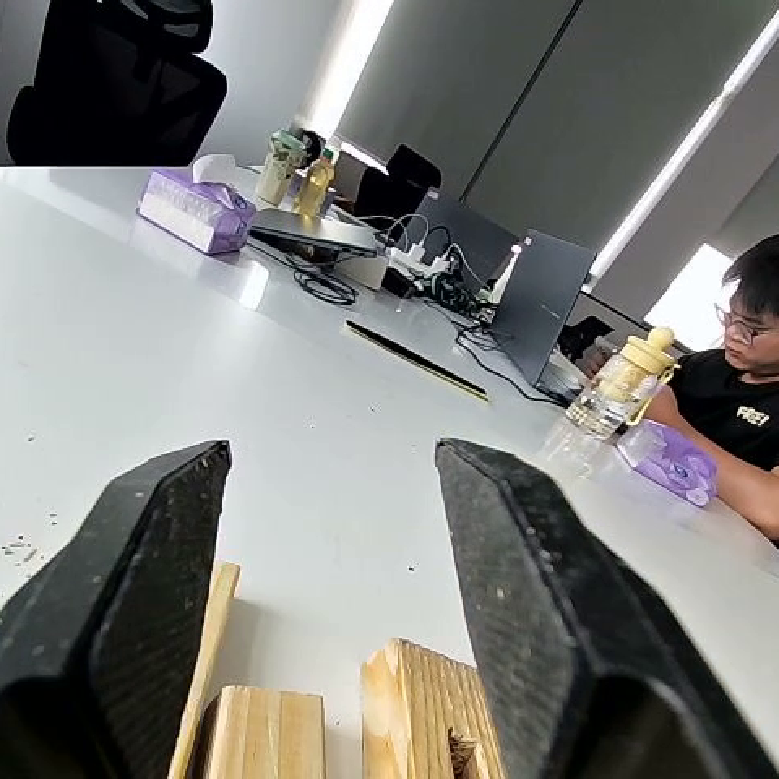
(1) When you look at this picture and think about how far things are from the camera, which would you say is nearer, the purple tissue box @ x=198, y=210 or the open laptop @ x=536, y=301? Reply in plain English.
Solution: Of the purple tissue box @ x=198, y=210 and the open laptop @ x=536, y=301, the shallower in depth is the purple tissue box.
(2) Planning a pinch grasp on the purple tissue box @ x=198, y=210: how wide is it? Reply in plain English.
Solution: The width across the purple tissue box @ x=198, y=210 works out to 7.3 centimeters.
